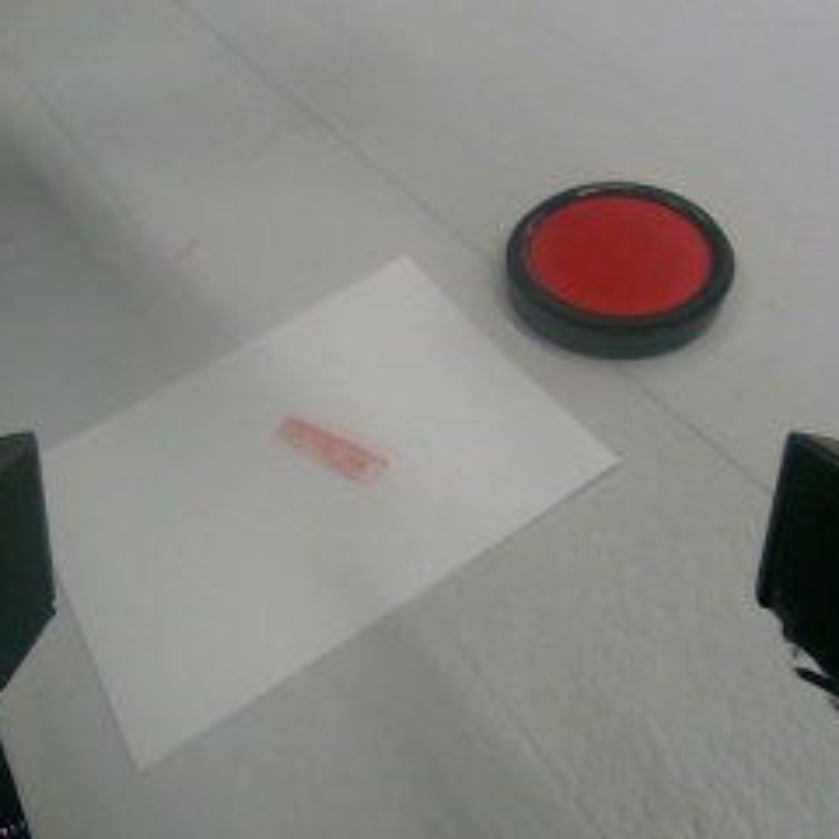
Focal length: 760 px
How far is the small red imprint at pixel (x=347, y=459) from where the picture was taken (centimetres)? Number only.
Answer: 22.4
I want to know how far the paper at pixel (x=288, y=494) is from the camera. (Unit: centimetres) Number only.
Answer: 22.0
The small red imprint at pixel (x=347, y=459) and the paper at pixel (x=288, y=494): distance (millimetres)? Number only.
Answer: 20
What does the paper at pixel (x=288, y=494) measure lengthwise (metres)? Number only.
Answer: 0.147
